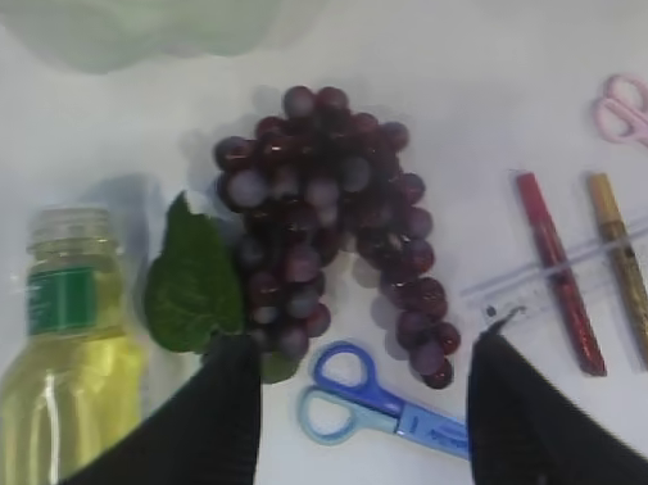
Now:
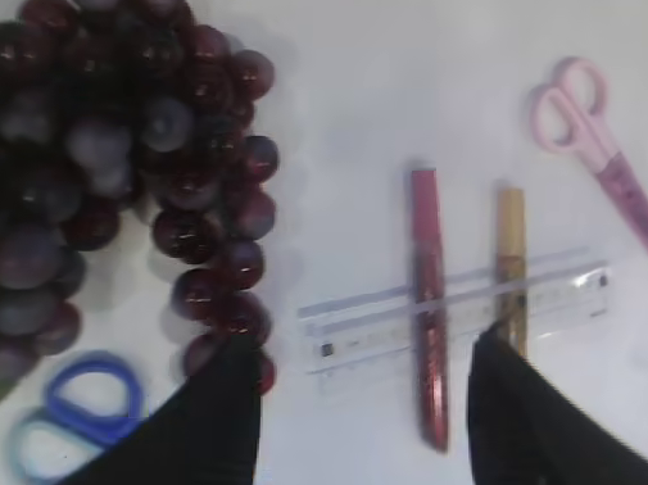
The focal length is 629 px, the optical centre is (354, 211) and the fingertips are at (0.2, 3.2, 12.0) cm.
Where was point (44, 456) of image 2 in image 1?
[320, 416]
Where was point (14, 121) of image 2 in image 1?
[279, 184]
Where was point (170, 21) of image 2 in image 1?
[340, 114]
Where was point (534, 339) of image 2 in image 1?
out of view
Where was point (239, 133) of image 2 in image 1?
[398, 172]
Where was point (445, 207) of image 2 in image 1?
[548, 197]
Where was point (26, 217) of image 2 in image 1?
[293, 240]
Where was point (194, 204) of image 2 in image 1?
[379, 223]
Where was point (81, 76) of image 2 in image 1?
[303, 155]
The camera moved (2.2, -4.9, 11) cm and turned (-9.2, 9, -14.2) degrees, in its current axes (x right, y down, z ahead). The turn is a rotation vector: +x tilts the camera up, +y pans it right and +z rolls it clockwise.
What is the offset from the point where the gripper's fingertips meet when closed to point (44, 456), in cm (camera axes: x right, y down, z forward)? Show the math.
Same point in image 1: (320, 416)
Lens distortion: small
With the camera's turn undone = (320, 416) rotated by (9.2, -9, 14.2) degrees = (186, 287)
Disparity in y = 287 - 456 = -169 px
Pixels from centre = 287 - 211 = 76 px
Depth = (focal length * move down - pixels from centre * move ahead) / disparity = (629 * (-4.9) - 76 * 11) / (-169) = (-3082.1 - 836) / (-169) = -3918.1 / (-169) = 23.2 cm
Right of the camera ~ -11.3 cm
Down from the camera ~ 8.9 cm
Offset = (right, down, depth) - fingertips = (-11.3, 8.9, 23.2) - (0.2, 3.2, 12.0) = (-11.5, 5.7, 11.2) cm
Would closing now pinch that exact spot? no
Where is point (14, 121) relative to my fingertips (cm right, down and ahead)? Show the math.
Same point in image 1: (279, 184)
Lens distortion: small
With the camera's turn undone = (279, 184) rotated by (9.2, -9, 14.2) degrees = (196, 48)
Disparity in x = 196 - 14 = 182 px
Pixels from centre = 196 - 354 = -158 px
Depth = (focal length * move right - pixels from centre * move ahead) / disparity = (629 * 2.2 - (-158) * 11) / 182 = (1383.8 - (-1738)) / 182 = 3121.8 / 182 = 17.2 cm
Right of the camera ~ -9.2 cm
Down from the camera ~ -2.4 cm
Offset = (right, down, depth) - fingertips = (-9.2, -2.4, 17.2) - (0.2, 3.2, 12.0) = (-9.4, -5.6, 5.2) cm
Would closing now pinch that exact spot? no
